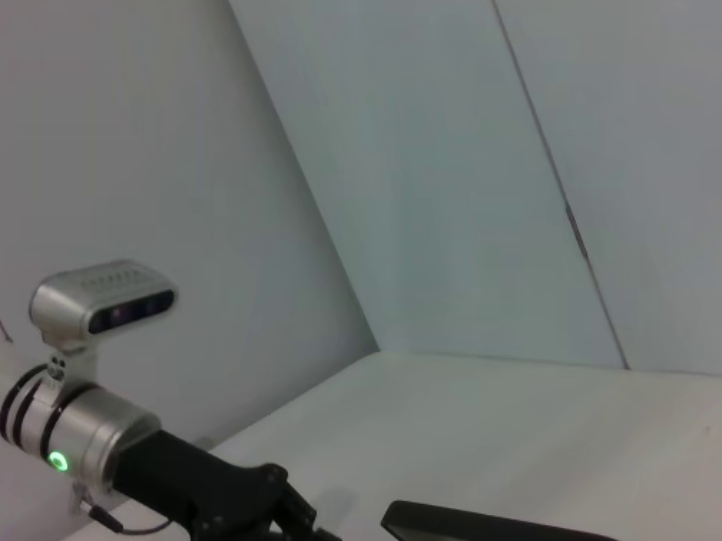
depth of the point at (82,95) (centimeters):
93.7
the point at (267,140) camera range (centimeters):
104.5
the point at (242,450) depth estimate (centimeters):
92.0
